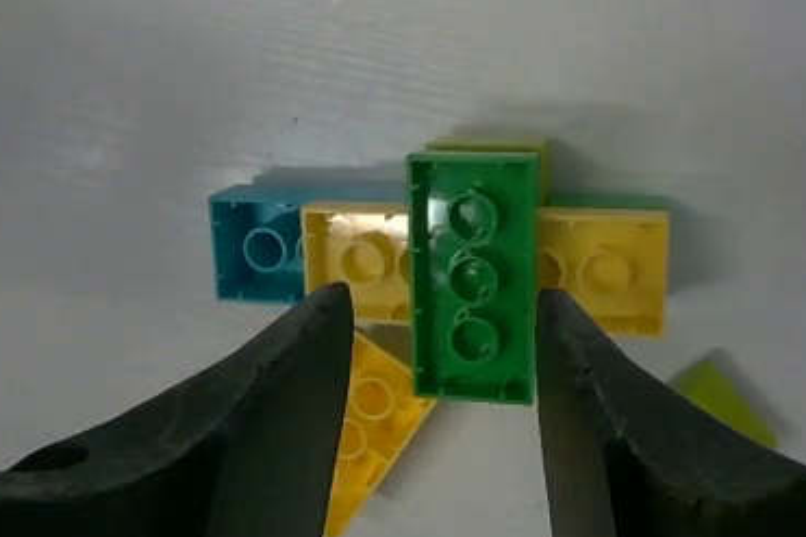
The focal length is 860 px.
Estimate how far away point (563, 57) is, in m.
0.238
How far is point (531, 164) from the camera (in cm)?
20.9
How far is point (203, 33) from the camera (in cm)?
25.7
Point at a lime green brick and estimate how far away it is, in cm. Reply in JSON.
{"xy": [726, 396], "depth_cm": 24.6}
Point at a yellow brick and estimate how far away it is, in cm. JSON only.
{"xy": [607, 266], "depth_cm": 22.0}
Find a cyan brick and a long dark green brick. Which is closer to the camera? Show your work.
Cyan brick: at (255, 244), depth ≈ 24.6 cm
Long dark green brick: at (472, 275), depth ≈ 21.7 cm
Comparison: 21.7 < 24.6
Answer: long dark green brick
